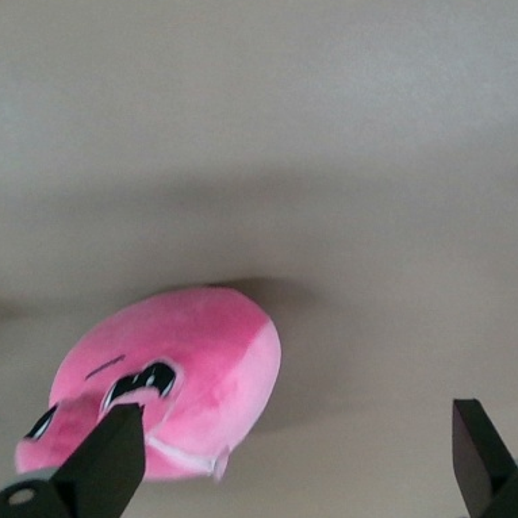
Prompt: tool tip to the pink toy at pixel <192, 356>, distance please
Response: 0.226m

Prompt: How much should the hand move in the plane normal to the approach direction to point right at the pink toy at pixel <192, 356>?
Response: left 0.086m, down 0.060m

